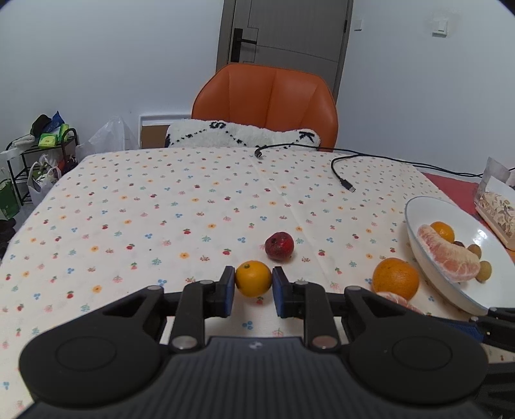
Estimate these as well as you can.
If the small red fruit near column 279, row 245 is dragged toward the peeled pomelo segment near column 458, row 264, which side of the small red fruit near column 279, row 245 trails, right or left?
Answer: Left
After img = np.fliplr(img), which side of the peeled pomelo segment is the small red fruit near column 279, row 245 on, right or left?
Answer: Right
